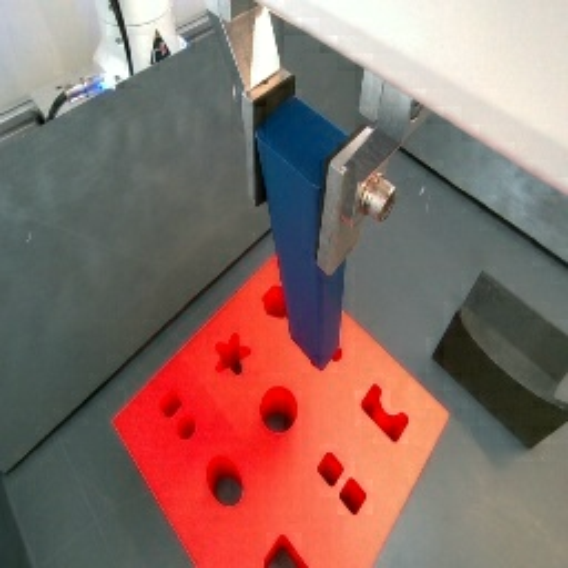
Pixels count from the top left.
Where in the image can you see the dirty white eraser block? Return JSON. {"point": null}
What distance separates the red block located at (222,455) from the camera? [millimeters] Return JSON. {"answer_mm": 312}
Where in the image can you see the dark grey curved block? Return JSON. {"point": [509, 356]}
